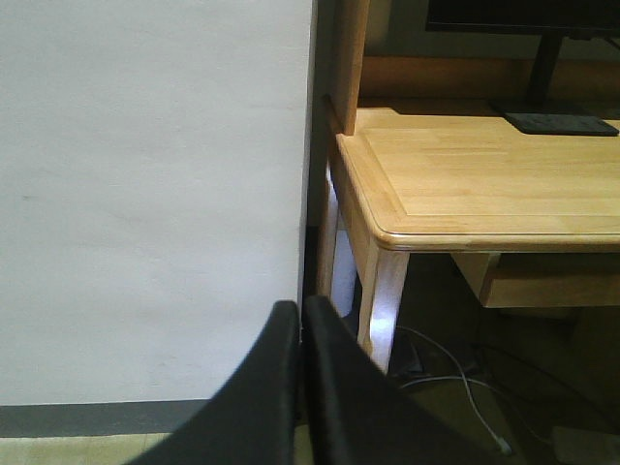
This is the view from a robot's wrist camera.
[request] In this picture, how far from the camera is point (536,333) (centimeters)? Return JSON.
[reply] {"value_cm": 148.6}
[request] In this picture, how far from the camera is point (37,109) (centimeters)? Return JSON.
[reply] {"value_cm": 72.0}
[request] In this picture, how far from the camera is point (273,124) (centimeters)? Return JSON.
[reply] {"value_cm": 75.7}
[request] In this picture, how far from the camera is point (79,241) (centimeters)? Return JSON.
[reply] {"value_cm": 84.1}
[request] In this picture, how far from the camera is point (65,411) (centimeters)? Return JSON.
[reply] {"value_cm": 105.8}
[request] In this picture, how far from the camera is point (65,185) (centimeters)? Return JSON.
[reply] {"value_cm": 78.6}
